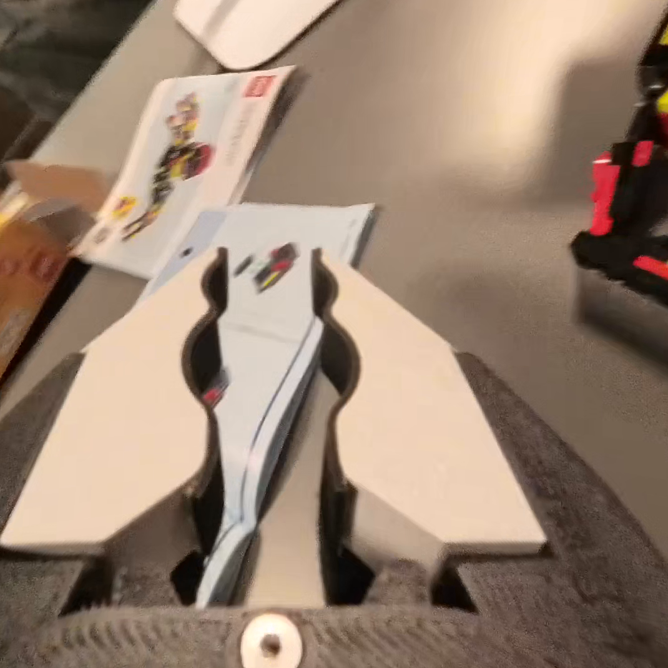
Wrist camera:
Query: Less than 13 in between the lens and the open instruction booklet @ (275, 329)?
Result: yes
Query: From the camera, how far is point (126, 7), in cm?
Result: 230.0 cm
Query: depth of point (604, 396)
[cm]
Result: 15.6 cm
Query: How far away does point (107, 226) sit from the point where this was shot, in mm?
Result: 290 mm
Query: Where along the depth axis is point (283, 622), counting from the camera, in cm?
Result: 5.4 cm
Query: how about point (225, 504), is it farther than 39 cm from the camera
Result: no
